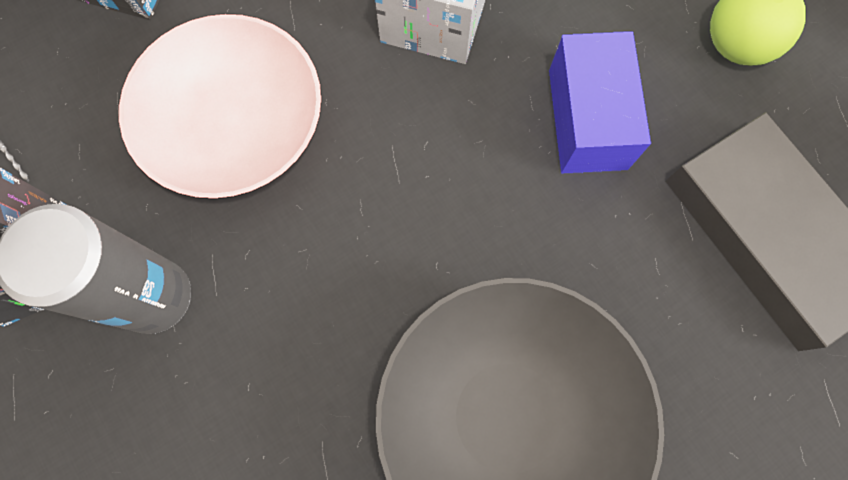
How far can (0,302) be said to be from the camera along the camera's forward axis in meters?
0.396

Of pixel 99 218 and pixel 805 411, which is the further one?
pixel 99 218

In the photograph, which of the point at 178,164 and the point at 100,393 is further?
the point at 178,164

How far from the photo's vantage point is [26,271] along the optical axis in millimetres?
307

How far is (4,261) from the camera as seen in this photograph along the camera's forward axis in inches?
12.13

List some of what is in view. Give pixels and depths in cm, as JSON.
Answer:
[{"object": "can", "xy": [90, 271], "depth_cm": 30.9}]

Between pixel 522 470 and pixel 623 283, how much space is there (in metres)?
0.147

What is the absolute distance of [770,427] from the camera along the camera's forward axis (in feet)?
1.366

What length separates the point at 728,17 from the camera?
44.8 centimetres

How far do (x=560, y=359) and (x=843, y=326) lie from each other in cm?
18.1

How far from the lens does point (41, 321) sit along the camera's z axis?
1.425 feet

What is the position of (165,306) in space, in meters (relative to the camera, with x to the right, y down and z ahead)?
(-0.166, 0.043, 0.399)

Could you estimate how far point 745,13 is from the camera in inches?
17.30

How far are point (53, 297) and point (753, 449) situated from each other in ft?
1.409

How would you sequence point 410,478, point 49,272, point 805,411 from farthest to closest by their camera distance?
point 805,411 > point 410,478 > point 49,272

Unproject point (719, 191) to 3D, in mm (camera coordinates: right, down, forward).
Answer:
(202, -33, 424)

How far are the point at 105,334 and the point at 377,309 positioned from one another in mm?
190

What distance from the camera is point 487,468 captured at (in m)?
0.406
